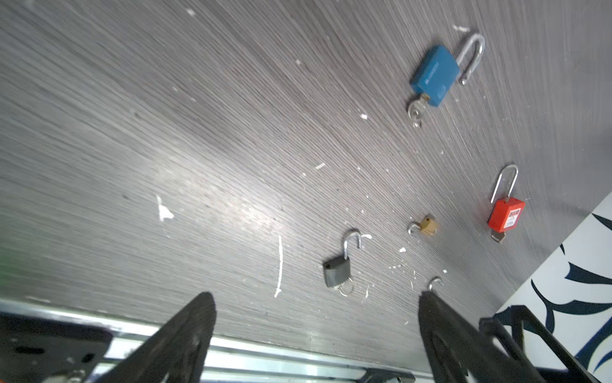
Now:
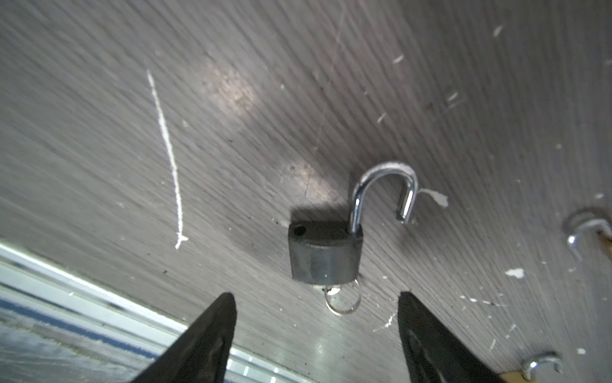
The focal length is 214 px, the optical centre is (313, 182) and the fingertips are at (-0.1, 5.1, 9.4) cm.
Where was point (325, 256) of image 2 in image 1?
[339, 272]
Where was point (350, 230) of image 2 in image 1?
[344, 258]
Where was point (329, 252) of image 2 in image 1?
[340, 270]
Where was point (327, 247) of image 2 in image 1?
[339, 268]
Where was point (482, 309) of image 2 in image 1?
[399, 269]
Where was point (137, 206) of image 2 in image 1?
[262, 283]
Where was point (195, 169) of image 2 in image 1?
[288, 259]
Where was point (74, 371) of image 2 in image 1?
out of view
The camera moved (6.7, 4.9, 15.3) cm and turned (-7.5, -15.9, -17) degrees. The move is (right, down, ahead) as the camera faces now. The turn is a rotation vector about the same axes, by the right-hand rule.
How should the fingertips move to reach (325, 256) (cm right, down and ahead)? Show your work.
Match in image 1: (339, 272)
Lens distortion: small, but non-square pixels can throw off triangulation
Estimated depth ≈ 8.8 cm
Right of the camera ≈ 0.5 cm
Down from the camera ≈ 2.8 cm
Offset = (right, down, depth) − fingertips = (0.5, 2.8, 8.8) − (-0.1, 5.1, 9.4) = (0.6, -2.3, -0.6) cm
Between the fingers? no
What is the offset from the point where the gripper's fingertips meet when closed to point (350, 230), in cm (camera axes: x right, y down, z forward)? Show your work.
Match in image 1: (344, 258)
Lens distortion: small, but non-square pixels can throw off triangulation
Estimated depth ≈ 9.1 cm
Right of the camera = (x − centre x) × depth / focal length = (350 − 313) × 9.1 / 214 = 1.6 cm
Down from the camera = (y − centre y) × depth / focal length = (230 − 182) × 9.1 / 214 = 2.0 cm
Offset = (right, down, depth) − fingertips = (1.6, 2.0, 9.1) − (-0.1, 5.1, 9.4) = (1.7, -3.1, -0.3) cm
Between the fingers? no
